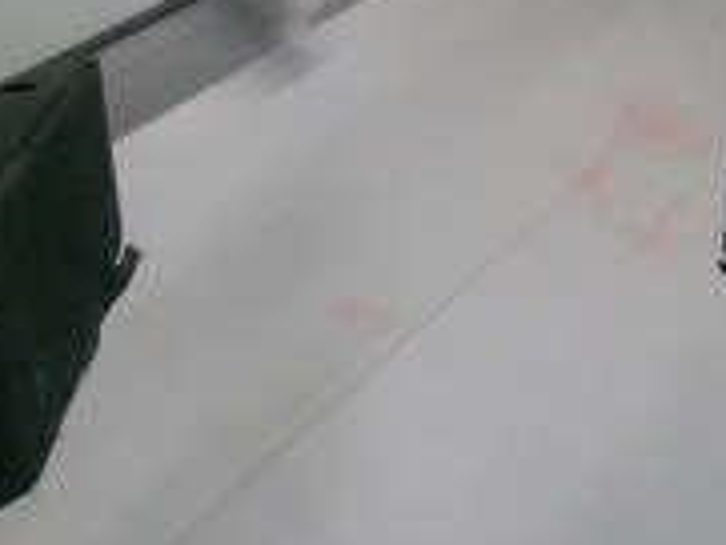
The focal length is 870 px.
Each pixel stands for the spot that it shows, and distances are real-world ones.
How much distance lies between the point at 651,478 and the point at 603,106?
0.355ft

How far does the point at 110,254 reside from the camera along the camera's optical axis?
4.29 inches

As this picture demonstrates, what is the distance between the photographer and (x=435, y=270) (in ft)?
0.674

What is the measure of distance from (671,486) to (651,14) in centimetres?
15.6

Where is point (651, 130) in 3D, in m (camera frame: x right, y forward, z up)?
(0.084, 0.249, 0.041)

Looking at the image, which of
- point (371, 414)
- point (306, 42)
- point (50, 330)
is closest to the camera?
point (50, 330)

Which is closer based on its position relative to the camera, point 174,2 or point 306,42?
point 174,2

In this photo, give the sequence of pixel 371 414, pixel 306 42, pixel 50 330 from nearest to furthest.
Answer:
pixel 50 330
pixel 371 414
pixel 306 42

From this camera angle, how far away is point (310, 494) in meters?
0.173

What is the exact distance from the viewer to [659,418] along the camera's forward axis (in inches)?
7.96

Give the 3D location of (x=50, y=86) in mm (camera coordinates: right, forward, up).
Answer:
(-36, 99, 21)

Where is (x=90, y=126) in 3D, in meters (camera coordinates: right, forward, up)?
(-0.033, 0.104, 0.018)

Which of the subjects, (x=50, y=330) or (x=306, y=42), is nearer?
(x=50, y=330)

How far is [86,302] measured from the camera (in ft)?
0.327

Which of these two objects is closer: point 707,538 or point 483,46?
point 707,538

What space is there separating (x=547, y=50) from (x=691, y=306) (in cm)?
8.6

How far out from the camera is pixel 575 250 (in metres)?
0.219

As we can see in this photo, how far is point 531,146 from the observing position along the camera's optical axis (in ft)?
0.764

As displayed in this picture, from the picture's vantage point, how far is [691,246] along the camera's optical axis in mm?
231

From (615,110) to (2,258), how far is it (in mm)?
206

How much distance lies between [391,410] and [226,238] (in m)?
0.052

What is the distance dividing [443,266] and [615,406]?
50 mm

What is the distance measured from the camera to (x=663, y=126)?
25.1 centimetres
